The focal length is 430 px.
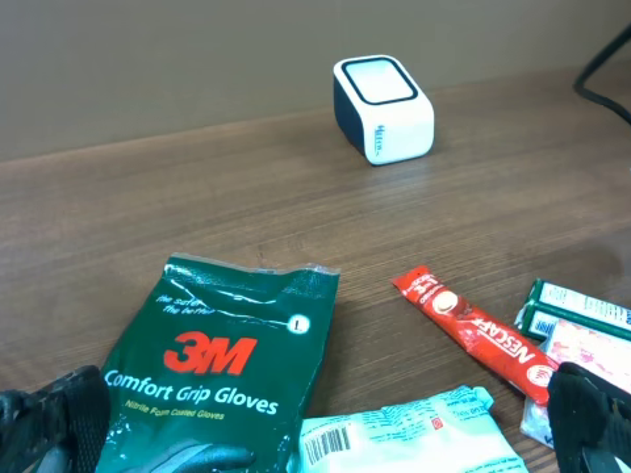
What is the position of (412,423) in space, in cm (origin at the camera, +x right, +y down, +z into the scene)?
(4.9, 9.6, 21.5)

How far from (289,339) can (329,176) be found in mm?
242

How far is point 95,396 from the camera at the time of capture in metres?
0.09

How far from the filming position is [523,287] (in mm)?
326

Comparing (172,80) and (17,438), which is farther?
(172,80)

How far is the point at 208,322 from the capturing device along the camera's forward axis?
29.0 cm

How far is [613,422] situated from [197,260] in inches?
11.70

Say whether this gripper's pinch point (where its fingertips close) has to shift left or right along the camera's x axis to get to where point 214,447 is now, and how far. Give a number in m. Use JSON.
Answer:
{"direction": "left", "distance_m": 0.052}

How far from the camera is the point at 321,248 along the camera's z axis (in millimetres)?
375

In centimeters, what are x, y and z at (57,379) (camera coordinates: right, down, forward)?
(-16.8, 9.3, 28.3)

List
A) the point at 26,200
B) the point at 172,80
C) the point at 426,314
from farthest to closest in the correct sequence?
the point at 172,80
the point at 26,200
the point at 426,314

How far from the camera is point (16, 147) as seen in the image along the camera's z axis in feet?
1.74

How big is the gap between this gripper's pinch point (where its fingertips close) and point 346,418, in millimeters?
142

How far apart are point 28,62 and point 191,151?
19.6 centimetres

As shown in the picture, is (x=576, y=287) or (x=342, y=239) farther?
(x=342, y=239)

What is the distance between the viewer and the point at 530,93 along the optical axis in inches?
25.28

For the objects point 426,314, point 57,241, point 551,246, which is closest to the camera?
point 426,314

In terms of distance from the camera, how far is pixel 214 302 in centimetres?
30.3

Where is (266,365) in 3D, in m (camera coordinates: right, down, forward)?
(-0.029, 0.077, 0.254)

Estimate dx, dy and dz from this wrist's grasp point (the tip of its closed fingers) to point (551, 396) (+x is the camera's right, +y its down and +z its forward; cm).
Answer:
(4.8, 0.0, -0.6)

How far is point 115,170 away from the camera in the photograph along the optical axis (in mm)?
504

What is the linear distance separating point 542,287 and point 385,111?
0.26 m

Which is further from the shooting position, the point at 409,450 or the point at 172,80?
the point at 172,80

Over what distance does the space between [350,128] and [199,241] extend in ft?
0.75

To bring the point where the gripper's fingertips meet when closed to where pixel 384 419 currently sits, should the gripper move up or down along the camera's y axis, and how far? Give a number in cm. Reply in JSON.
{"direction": "down", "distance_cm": 6.1}

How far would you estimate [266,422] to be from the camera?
0.22 metres

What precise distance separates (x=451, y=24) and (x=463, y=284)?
46.3 centimetres
